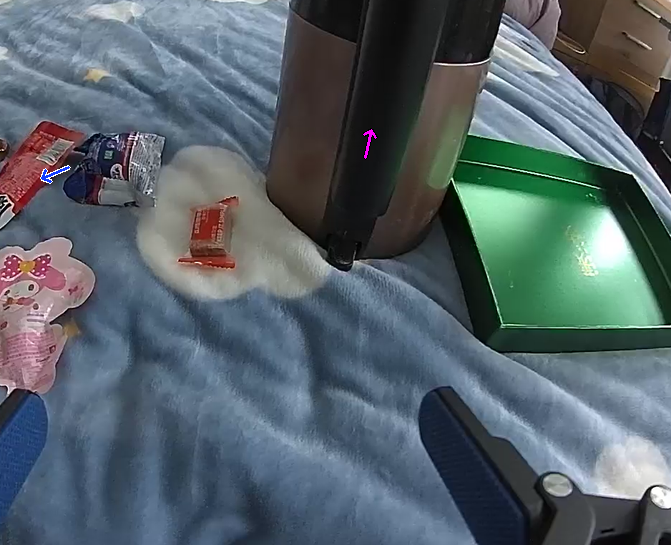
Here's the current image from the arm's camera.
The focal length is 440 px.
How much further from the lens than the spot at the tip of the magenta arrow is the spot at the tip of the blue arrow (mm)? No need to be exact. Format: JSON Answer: {"value_mm": 103}
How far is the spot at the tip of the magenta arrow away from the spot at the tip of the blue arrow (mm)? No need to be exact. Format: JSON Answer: {"value_mm": 268}
